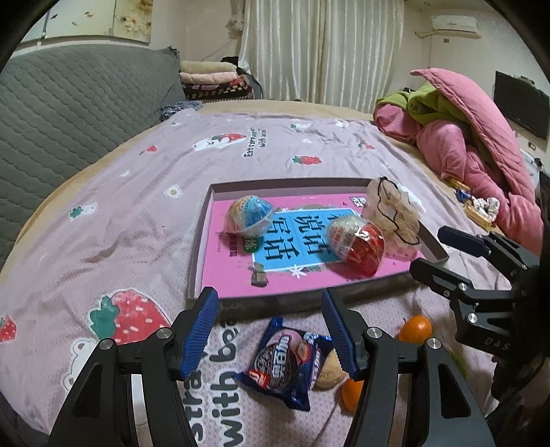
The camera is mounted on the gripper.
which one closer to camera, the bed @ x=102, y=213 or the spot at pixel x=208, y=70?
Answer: bed @ x=102, y=213
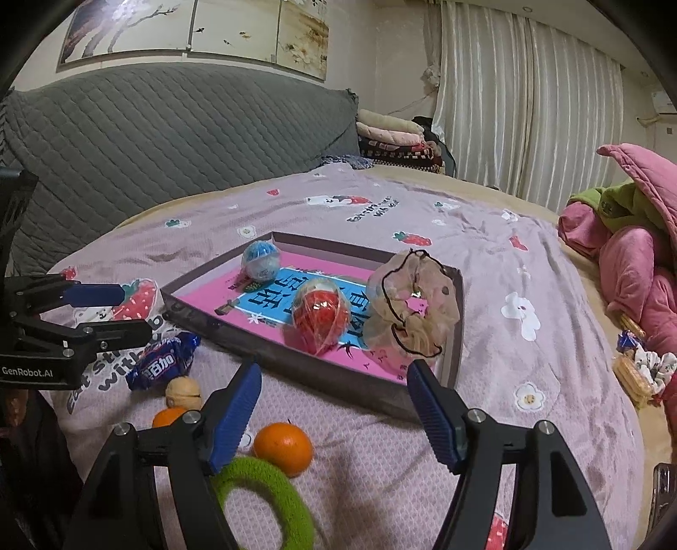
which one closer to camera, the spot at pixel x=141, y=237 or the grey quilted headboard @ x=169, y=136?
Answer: spot at pixel x=141, y=237
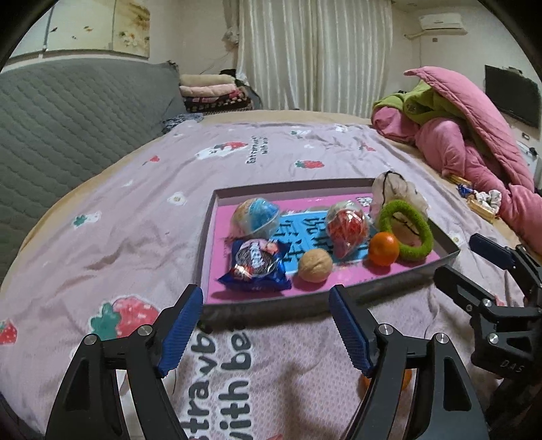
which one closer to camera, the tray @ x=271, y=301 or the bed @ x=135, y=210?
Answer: tray
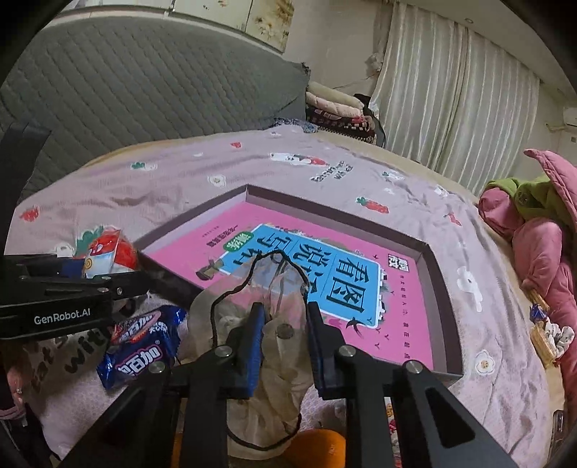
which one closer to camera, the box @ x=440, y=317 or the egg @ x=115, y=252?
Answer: egg
